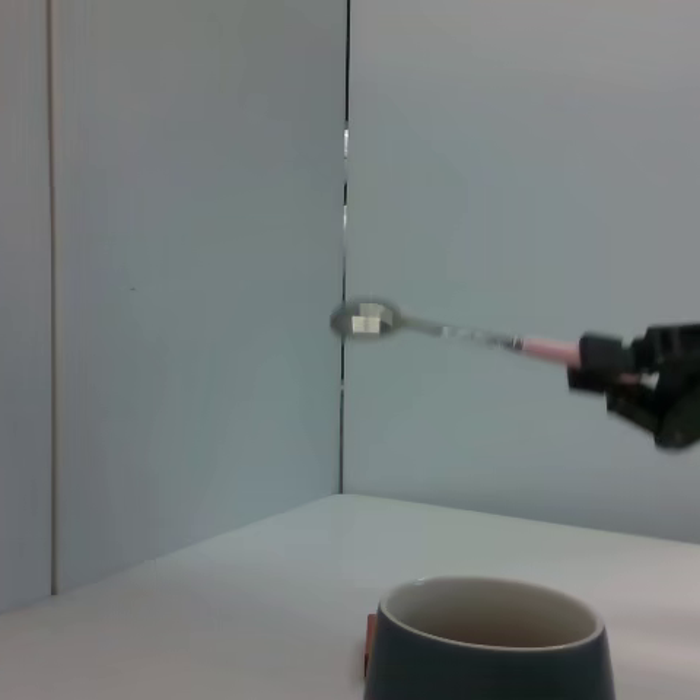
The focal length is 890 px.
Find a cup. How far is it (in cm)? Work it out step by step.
Location: (551, 652)
Endpoints: (375, 638), (605, 638)
Apparent size = 605 - 375 = 230 px
Real size ≈ 7.7 cm
Distance from the camera = focal length × real size / apparent size = 890 × 7.7 / 230 = 29.8 cm
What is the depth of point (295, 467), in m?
0.883
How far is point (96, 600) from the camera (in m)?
0.612
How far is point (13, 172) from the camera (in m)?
0.571
